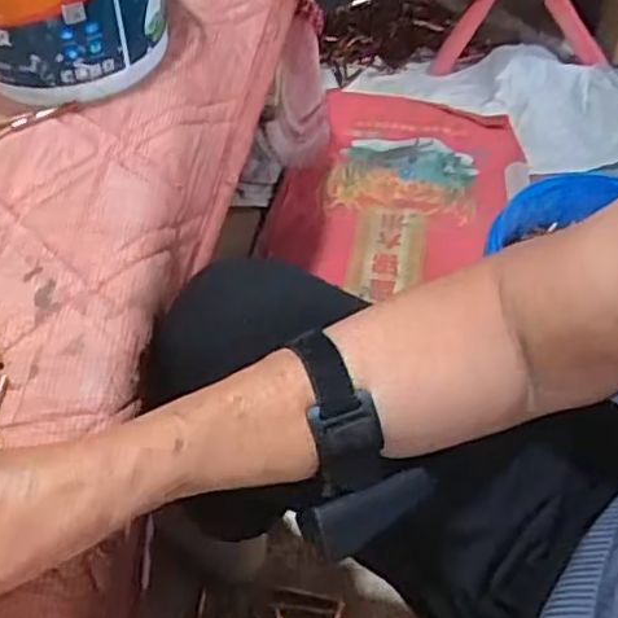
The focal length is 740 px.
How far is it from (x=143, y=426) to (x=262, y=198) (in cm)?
89.2

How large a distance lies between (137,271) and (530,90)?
3.806 feet

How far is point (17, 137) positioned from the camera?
590mm

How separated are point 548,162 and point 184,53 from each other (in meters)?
0.836

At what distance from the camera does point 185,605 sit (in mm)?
830

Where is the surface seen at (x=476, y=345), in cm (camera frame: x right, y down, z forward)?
(9.0, 1.9, 40.8)

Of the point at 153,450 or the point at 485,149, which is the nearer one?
the point at 153,450

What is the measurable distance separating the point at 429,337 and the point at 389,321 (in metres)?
0.023

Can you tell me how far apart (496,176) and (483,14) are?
38.9 cm

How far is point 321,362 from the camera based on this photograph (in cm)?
40.0

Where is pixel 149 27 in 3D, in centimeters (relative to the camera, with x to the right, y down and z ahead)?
(-13.8, -24.4, 61.6)

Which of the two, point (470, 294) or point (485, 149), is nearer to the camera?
point (470, 294)

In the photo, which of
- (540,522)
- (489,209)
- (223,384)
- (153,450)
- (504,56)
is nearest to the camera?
(153,450)

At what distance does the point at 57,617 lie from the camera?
0.376 m

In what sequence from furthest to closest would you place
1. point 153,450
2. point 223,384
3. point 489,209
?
point 489,209 → point 223,384 → point 153,450

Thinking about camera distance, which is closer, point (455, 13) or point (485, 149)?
point (485, 149)

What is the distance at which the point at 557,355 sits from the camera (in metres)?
0.402

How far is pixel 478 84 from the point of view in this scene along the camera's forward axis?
1461 mm

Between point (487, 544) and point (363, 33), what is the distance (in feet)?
4.163

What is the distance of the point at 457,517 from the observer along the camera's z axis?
463mm

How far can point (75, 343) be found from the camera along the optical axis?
1.519 ft

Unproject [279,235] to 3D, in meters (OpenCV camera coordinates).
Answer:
(-0.047, -0.117, 1.155)

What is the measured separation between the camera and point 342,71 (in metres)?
1.483
